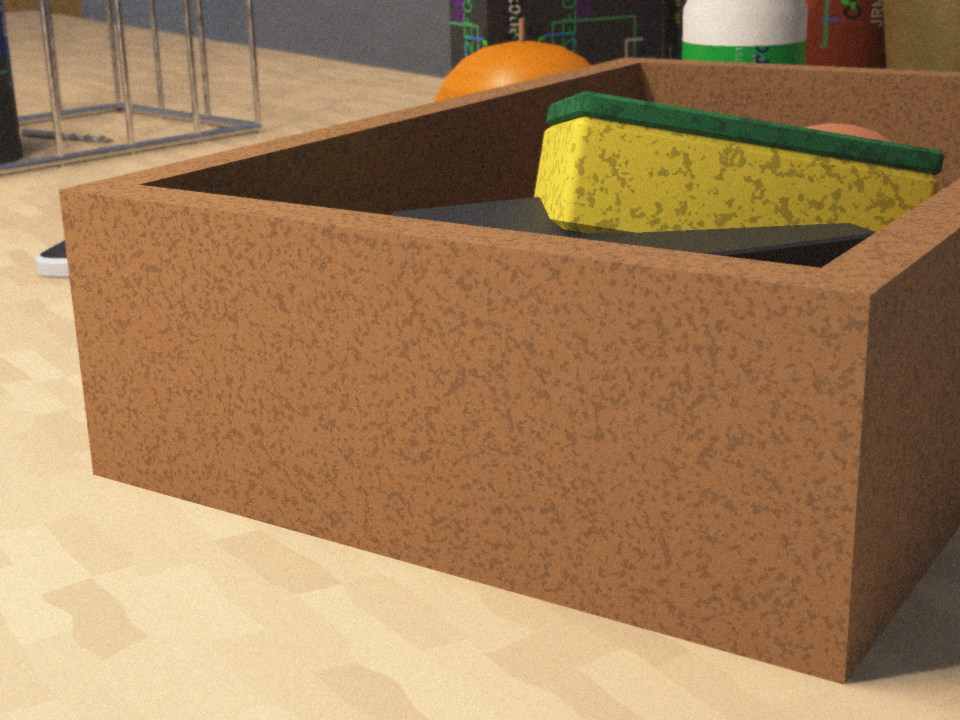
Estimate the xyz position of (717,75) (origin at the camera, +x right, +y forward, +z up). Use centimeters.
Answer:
(9.2, 54.4, 11.1)

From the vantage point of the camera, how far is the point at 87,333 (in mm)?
349

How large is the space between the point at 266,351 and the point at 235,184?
73mm

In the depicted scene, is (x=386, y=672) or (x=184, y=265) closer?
(x=386, y=672)

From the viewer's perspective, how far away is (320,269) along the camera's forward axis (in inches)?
11.87

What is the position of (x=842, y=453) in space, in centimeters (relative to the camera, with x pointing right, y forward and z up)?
(6.4, 24.7, -1.6)

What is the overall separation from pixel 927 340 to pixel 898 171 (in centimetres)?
9.3

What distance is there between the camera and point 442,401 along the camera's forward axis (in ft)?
0.962

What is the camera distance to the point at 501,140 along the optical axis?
48.2cm

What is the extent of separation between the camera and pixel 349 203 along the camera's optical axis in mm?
416

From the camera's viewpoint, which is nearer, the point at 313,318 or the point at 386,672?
the point at 386,672

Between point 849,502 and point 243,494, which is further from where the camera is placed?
point 243,494

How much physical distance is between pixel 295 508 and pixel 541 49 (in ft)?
1.107

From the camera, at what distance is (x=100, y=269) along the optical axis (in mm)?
340

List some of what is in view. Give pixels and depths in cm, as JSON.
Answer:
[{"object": "sponge", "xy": [717, 171], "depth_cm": 34.7}]

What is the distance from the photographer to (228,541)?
32.4 cm

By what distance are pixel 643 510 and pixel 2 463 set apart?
0.615 feet

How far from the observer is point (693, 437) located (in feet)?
0.862
